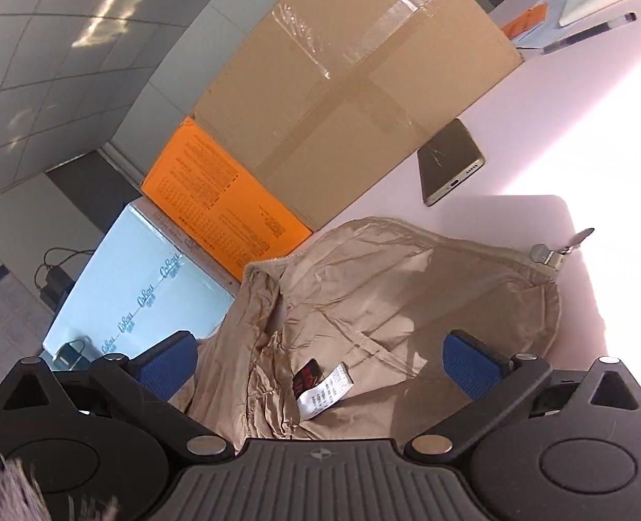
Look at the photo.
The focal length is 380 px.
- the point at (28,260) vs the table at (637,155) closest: table at (637,155)
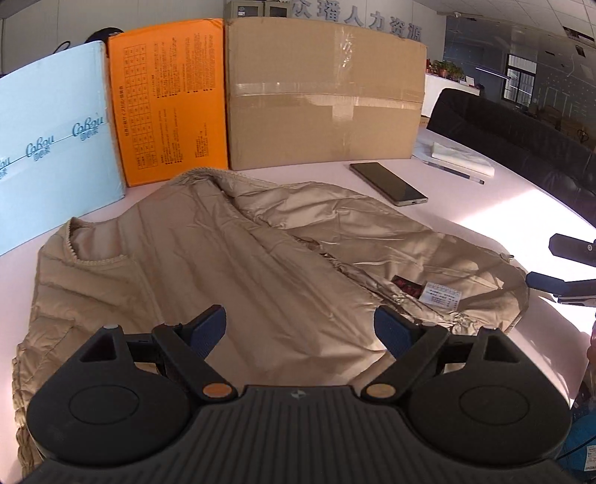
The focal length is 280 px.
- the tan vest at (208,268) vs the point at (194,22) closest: tan vest at (208,268)
